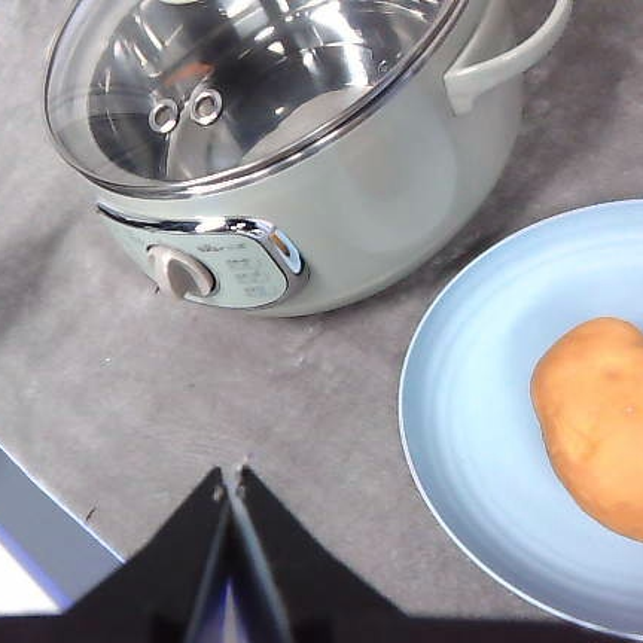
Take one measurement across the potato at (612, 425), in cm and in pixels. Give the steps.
Physical size ≈ 8.5 cm
Edges: (612, 317), (612, 529)
Apparent size = 529 - 317 = 212 px
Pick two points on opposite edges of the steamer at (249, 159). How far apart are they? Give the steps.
Physical size ≈ 23.1 cm
Edges: (63, 159), (508, 159)
Apparent size = 508 - 63 = 445 px
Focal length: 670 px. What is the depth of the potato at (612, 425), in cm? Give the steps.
Depth = focal length * physical size / apparent size = 670 * 8.5 / 212 = 26.9 cm
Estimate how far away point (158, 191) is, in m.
0.313
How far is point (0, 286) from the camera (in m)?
0.550
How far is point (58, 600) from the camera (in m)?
0.398
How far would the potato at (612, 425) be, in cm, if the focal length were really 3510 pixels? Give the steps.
Depth = focal length * physical size / apparent size = 3510 * 8.5 / 212 = 140.7 cm
